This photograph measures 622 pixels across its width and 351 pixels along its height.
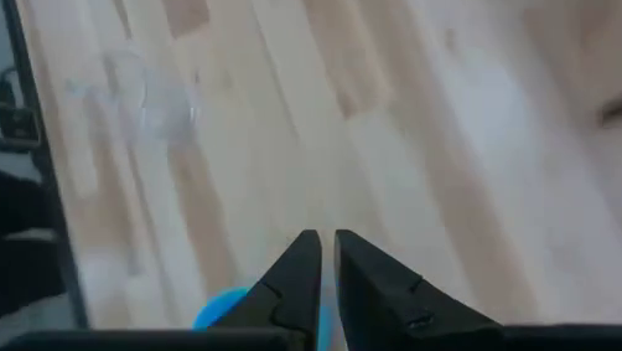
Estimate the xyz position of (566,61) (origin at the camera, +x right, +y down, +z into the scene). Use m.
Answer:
(0.189, -0.085, 0.307)

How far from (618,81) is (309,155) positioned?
0.768 ft

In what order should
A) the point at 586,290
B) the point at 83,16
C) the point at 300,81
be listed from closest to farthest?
the point at 586,290 < the point at 300,81 < the point at 83,16

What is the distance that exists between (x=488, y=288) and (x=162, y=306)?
11.50 inches

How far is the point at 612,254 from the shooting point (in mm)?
294

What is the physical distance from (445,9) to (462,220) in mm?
170

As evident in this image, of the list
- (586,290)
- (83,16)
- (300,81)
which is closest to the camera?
(586,290)

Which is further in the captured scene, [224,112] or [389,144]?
[224,112]

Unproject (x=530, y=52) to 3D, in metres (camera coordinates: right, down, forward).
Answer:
(0.167, -0.093, 0.314)

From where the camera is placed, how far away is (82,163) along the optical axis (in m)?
0.419

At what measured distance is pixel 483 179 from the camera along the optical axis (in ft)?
1.042

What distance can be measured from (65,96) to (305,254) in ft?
1.483

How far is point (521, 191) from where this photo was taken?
1.020ft

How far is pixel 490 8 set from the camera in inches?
12.71

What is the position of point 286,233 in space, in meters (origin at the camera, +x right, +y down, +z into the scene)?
(-0.022, 0.051, 0.357)

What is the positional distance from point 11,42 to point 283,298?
57.0 cm

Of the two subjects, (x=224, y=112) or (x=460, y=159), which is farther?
(x=224, y=112)

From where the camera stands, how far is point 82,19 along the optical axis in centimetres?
43.2

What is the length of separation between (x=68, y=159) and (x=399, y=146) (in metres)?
0.350

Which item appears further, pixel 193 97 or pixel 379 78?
pixel 193 97

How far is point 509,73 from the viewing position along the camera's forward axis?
0.317 m

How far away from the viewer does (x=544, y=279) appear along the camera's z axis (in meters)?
0.304

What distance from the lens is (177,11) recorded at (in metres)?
0.400
